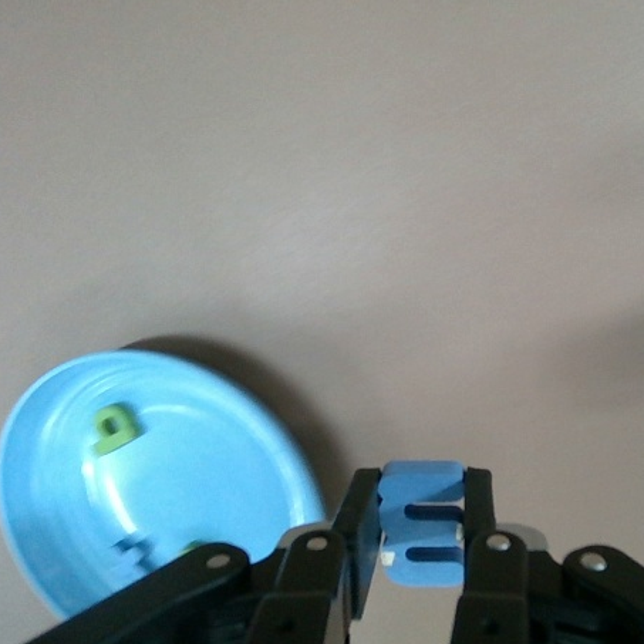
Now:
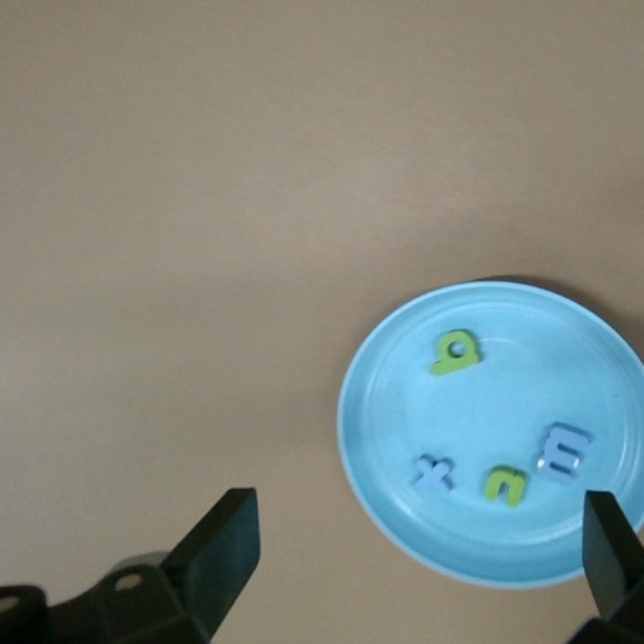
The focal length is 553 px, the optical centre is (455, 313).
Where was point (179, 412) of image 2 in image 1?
out of view
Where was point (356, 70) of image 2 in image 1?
out of view
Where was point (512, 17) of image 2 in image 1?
[76, 64]
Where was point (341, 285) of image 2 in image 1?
out of view
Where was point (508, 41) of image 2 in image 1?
[79, 90]
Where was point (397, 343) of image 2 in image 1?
[55, 426]
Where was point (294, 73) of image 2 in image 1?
out of view
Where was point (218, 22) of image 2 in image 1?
out of view
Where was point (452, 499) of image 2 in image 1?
hidden
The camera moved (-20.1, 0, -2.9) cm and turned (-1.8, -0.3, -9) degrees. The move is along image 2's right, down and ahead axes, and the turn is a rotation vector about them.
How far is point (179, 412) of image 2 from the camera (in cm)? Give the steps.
Match in image 1: out of view, so can't triangulate
Depth by eye ≈ 40.6 cm
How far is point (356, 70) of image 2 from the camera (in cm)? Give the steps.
Match in image 1: out of view, so can't triangulate
Depth by eye ≈ 32.7 cm
